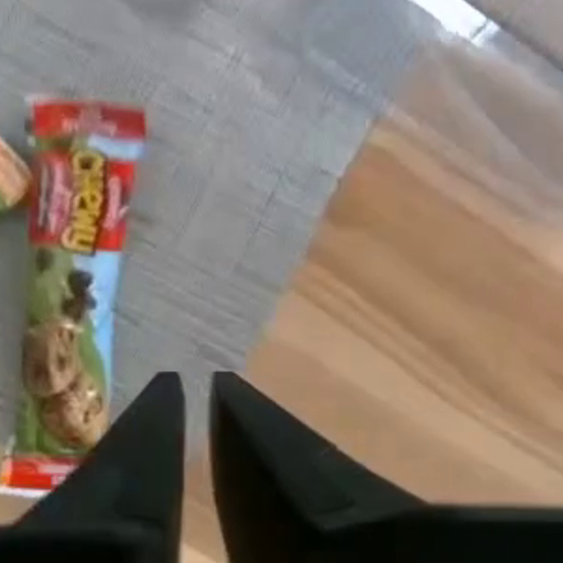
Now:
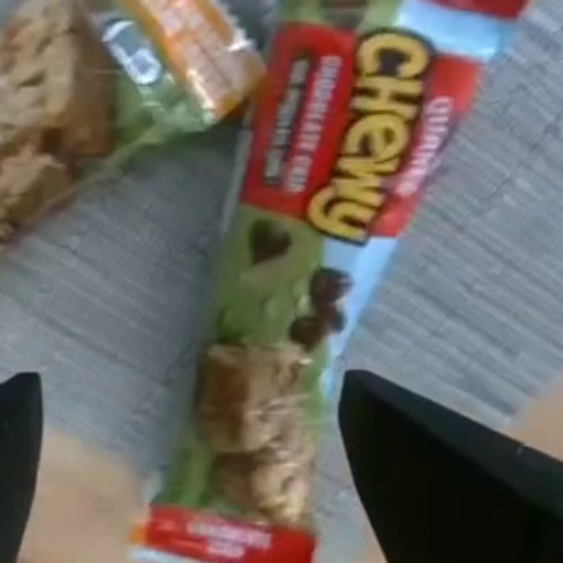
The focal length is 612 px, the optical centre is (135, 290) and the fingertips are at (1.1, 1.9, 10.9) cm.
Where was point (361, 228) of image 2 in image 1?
[89, 245]
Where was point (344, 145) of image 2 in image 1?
[73, 204]
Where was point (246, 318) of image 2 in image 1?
[41, 306]
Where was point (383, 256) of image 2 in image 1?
[112, 264]
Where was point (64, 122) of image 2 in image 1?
out of view
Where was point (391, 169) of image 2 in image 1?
[97, 214]
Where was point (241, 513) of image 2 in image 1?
[64, 445]
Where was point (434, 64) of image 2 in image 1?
[108, 162]
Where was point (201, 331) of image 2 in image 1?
[23, 326]
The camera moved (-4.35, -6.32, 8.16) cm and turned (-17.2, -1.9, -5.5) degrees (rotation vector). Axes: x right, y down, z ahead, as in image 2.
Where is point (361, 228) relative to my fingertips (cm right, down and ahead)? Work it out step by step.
In image 1: (89, 245)
Lens distortion: small
Corrected for the turn = (89, 245) rotated by (17.2, 1.9, 5.5) degrees = (121, 47)
Disparity in x = 121 - 361 = -240 px
Pixels from centre = 121 - 135 = -14 px
Depth = (focal length * move right - pixels from centre * move ahead) / disparity = (612 * (-4.35) - (-14) * 8.16) / (-240) = (-2662.2 - (-114.24)) / (-240) = -2547.96 / (-240) = 10.6 cm
Right of the camera = (x - centre x) * depth / focal length = (361 - 135) * 10.6 / 612 = 3.9 cm
Down from the camera = (y - centre y) * depth / focal length = (228 - 290) * 10.6 / 612 = -1.1 cm
Offset = (right, down, depth) - fingertips = (3.9, -1.1, 10.6) - (1.1, 1.9, 10.9) = (2.8, -3.0, -0.3) cm
Between the fingers? no
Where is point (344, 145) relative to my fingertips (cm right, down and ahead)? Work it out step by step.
In image 1: (73, 204)
Lens distortion: small
Corrected for the turn = (73, 204) rotated by (17.2, 1.9, 5.5) degrees = (107, -3)
Disparity in x = 107 - 344 = -237 px
Pixels from centre = 107 - 135 = -28 px
Depth = (focal length * move right - pixels from centre * move ahead) / disparity = (612 * (-4.35) - (-28) * 8.16) / (-237) = (-2662.2 - (-228.48)) / (-237) = -2433.72 / (-237) = 10.3 cm
Right of the camera = (x - centre x) * depth / focal length = (344 - 135) * 10.3 / 612 = 3.5 cm
Down from the camera = (y - centre y) * depth / focal length = (145 - 290) * 10.3 / 612 = -2.4 cm
Offset = (right, down, depth) - fingertips = (3.5, -2.4, 10.3) - (1.1, 1.9, 10.9) = (2.4, -4.3, -0.6) cm
Between the fingers? no
